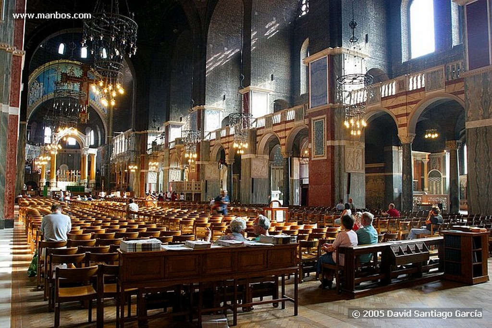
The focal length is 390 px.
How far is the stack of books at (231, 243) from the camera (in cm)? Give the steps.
Edge pixels: (216, 242), (244, 243)
True size ≈ 35.6 cm
Apparent size = √((244 - 216)² + (243 - 242)²) = 28 px
Depth = focal length × true size / apparent size = 390 × 35.6 / 28 = 495.9 cm
